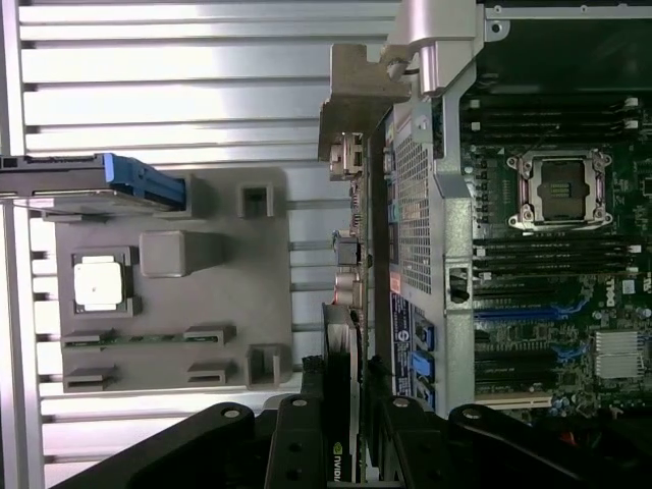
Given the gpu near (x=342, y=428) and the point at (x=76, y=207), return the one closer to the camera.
The gpu near (x=342, y=428).
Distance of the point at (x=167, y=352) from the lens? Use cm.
Around 38.2 centimetres.
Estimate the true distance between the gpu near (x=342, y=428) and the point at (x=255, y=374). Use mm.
Around 245 millimetres.
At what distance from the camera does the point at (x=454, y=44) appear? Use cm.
Around 22.6 centimetres.
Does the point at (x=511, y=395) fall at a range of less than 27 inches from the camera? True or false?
True.
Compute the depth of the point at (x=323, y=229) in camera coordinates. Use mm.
Around 393 millimetres.
